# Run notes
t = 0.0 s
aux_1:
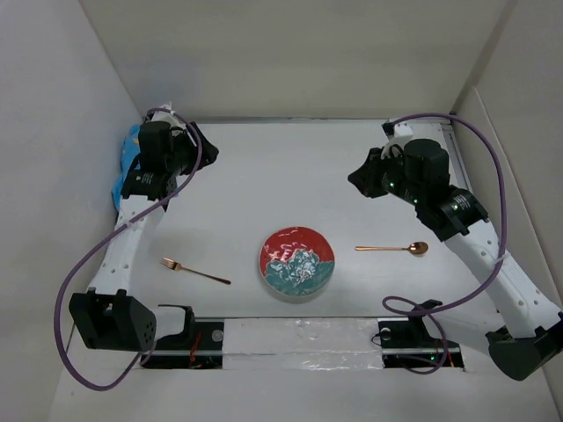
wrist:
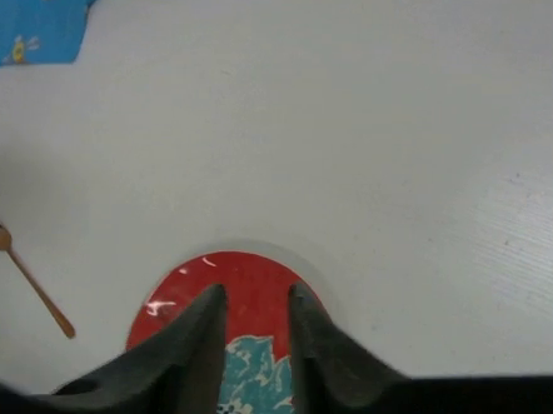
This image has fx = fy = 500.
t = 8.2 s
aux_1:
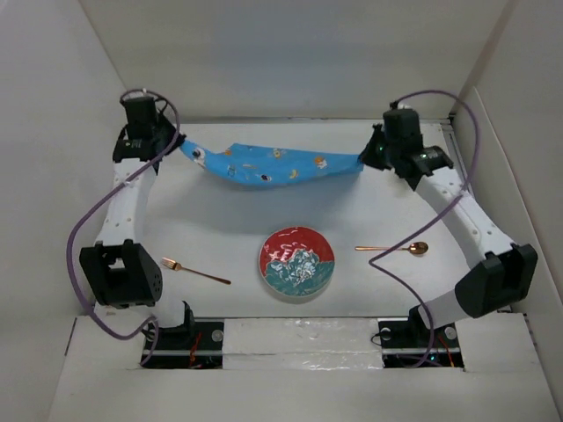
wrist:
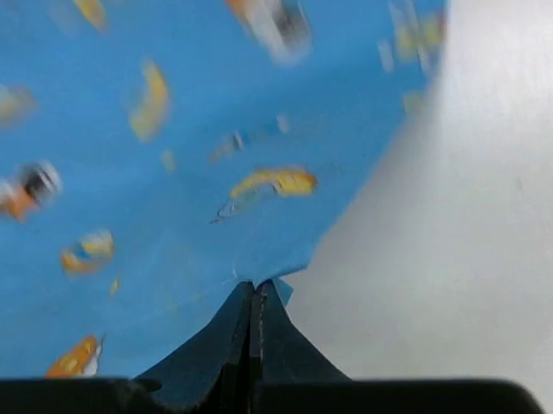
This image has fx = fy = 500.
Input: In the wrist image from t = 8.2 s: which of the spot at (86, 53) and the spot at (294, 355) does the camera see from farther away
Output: The spot at (86, 53).
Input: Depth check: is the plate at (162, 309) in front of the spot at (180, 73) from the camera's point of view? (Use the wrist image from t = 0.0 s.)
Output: Yes.
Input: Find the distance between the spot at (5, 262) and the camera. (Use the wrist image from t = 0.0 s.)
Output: 587mm.
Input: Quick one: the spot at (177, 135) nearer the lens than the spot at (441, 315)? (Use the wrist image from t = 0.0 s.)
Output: No.
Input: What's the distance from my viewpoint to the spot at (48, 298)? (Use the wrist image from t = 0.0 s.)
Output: 549mm.
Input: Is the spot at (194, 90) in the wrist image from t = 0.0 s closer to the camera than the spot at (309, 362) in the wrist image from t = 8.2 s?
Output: No.
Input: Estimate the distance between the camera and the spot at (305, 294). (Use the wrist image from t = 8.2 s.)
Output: 384mm.
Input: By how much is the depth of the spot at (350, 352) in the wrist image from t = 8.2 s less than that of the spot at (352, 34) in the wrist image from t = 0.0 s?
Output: 132mm.
